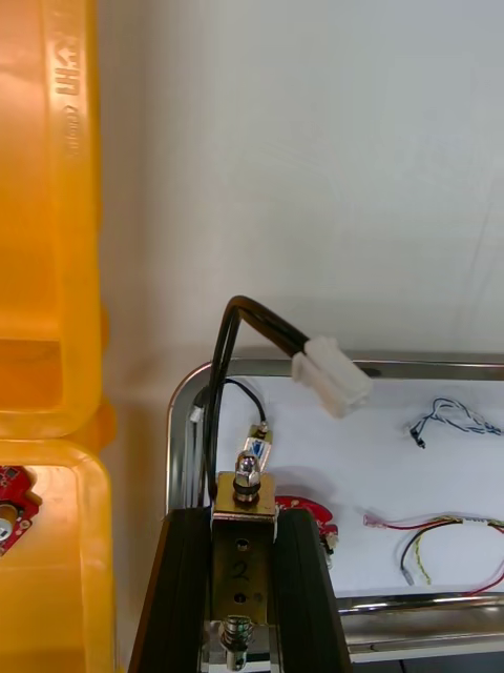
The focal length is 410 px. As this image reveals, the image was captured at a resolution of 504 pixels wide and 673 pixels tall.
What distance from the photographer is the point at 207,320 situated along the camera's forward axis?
0.810 feet

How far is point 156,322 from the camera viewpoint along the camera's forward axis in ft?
0.798

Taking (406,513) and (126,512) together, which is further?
(406,513)

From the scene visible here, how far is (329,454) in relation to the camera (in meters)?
0.289

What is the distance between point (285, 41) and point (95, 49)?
0.107m

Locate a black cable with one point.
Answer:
(223, 358)

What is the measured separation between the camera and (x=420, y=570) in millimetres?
344

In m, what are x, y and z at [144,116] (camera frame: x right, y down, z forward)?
(-0.049, -0.106, 0.207)

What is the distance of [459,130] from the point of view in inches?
8.95

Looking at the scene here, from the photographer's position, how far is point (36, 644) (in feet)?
1.037

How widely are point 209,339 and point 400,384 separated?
133 millimetres

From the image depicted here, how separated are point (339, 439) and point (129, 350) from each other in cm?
15.4

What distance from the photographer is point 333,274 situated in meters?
0.247

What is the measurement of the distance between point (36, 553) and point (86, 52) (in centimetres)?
30.6

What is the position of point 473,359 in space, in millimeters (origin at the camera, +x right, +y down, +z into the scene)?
(159, 23, 282)

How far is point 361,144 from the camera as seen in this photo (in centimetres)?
22.3

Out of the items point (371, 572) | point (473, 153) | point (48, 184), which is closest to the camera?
point (48, 184)

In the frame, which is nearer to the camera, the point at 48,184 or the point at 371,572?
the point at 48,184
